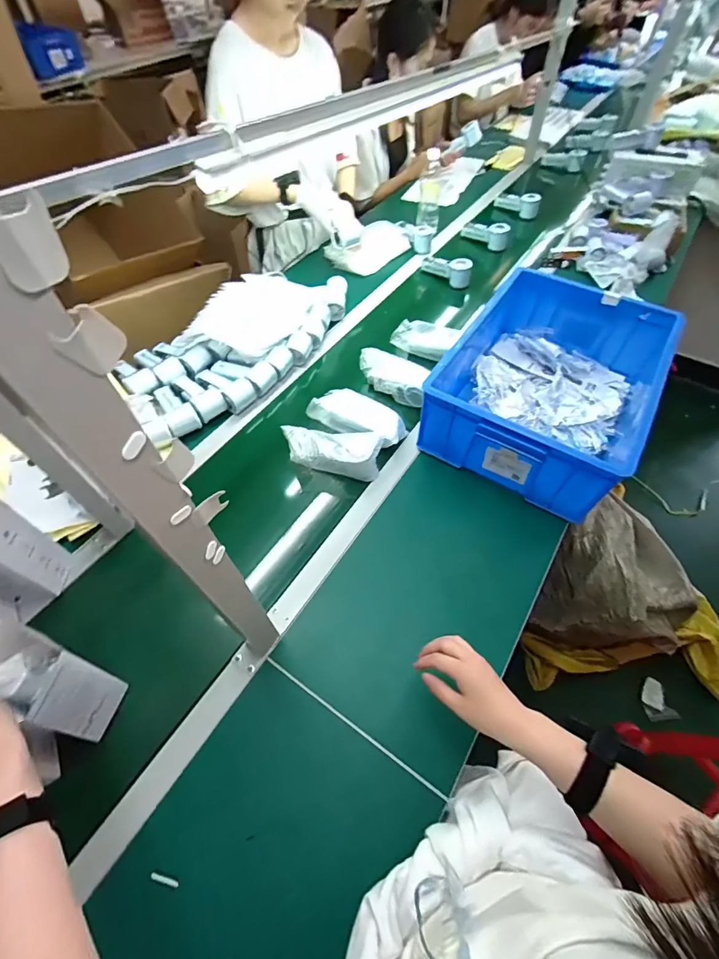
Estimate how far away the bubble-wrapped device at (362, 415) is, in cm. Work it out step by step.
Endpoints: (313, 398), (403, 439)
Physical size: about 20.5 cm
Size in pixels = sqrt((403 - 313)^2 + (439 - 398)^2) = 99 px
Focal length: about 410 px
Depth = focal length * physical size / size in pixels = 410 * 20.5 / 99 = 84.9 cm
